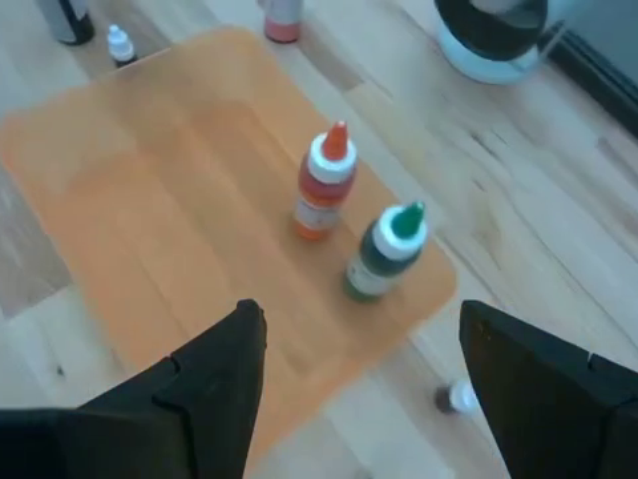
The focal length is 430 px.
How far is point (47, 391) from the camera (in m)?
0.27
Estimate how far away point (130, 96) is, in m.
0.32
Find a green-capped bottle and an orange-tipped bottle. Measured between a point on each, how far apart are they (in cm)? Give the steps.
Green-capped bottle: at (396, 233), depth ≈ 23.7 cm
Orange-tipped bottle: at (328, 165), depth ≈ 24.9 cm
Difference in the image plane ≈ 5.4 cm
Depth difference = 24.9 - 23.7 = 1.2 cm
Straight-line distance = √(difference in the image plane² + depth difference²) = √(5.4² + 1.2²) = 5.5 cm
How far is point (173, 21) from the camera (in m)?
0.40
